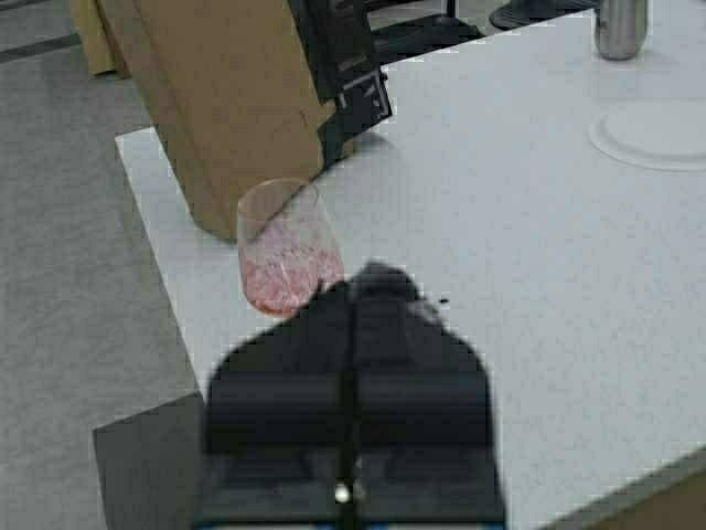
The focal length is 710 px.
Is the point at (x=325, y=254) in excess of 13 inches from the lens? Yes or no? yes
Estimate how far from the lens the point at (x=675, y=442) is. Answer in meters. 0.562
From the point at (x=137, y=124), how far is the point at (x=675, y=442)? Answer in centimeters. 314.3
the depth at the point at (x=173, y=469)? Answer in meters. 1.650
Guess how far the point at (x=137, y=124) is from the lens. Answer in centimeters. 329.1
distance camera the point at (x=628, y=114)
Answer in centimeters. 102.2
